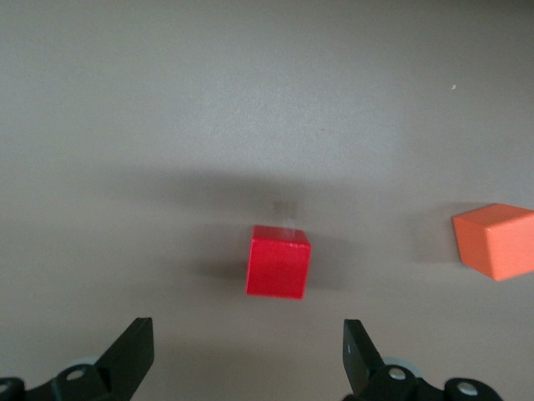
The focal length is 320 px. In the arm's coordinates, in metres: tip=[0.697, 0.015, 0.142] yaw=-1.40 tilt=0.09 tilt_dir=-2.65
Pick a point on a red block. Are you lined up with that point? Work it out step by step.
Red block: pixel (280, 251)
Spot straight below the gripper: (253, 263)
Error right in the picture ≈ 0.022 m
Error up in the picture ≈ 0.009 m
Picture right, in the arm's axes = (cos(yaw), sin(yaw)) = (cos(-1.40), sin(-1.40)) = (0.170, -0.985)
Picture up, in the arm's axes = (-sin(yaw), cos(yaw)) = (0.985, 0.170)
Move = error right × picture right + error up × picture up = 0.022 × (0.170, -0.985) + 0.009 × (0.985, 0.170) = (0.013, -0.020) m
New position = tip + move = (0.697, 0.015) + (0.013, -0.020) = (0.710, -0.005) m
Distance to move = √(0.013² + (-0.020)²) = 0.024 m
Lined up (within 0.02 m)? 0.024 ≥ 0.02, so no
